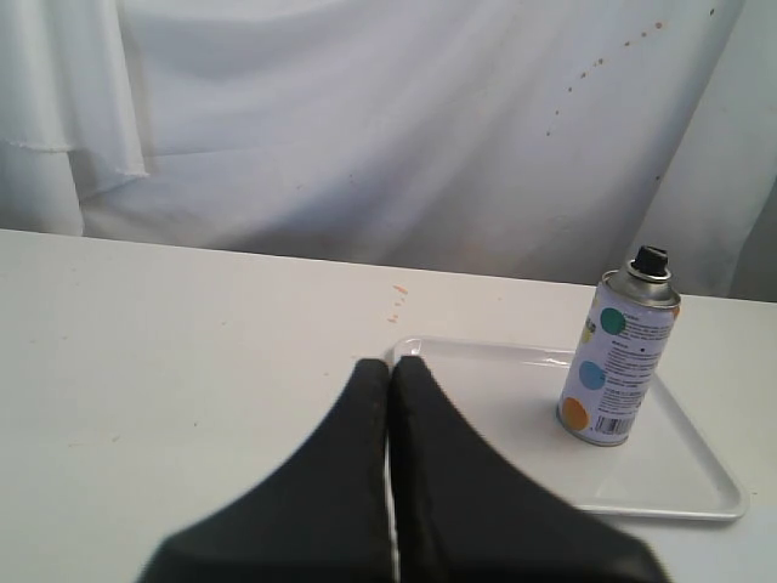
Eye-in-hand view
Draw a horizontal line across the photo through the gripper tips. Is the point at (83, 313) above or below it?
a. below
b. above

b

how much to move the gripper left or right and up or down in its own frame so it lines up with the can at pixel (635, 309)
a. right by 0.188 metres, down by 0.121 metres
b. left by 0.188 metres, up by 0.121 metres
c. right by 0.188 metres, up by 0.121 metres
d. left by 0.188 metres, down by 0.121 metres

a

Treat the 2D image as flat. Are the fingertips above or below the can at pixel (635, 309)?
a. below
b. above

a

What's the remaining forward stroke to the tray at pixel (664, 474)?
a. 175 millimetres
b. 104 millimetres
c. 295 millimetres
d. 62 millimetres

c

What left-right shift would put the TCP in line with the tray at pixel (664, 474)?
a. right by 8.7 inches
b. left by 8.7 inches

a

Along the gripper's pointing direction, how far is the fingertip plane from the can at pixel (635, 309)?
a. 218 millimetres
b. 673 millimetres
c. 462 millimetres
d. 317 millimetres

d

